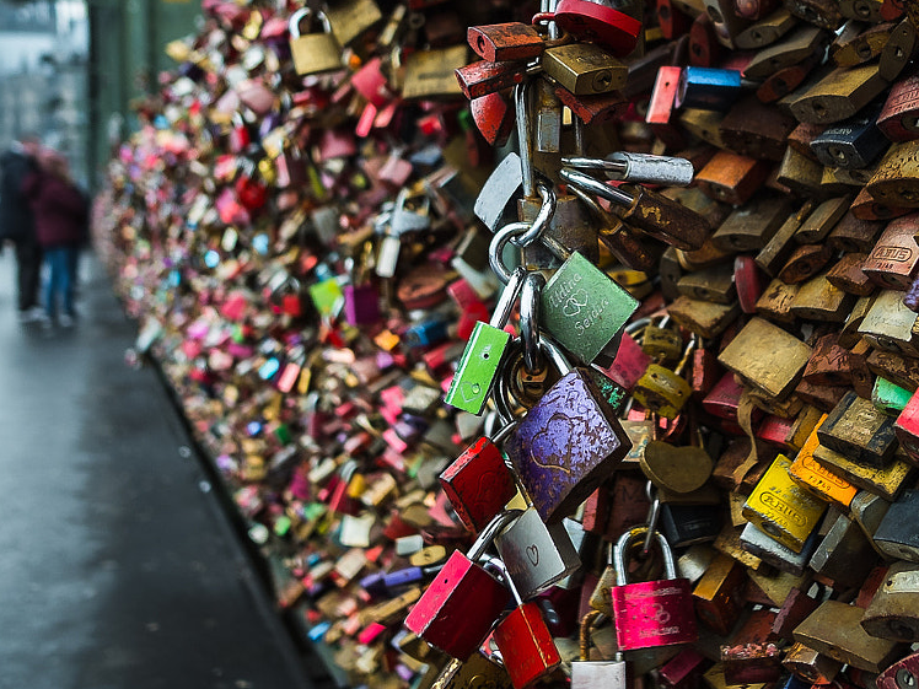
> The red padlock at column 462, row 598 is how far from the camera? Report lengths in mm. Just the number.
443
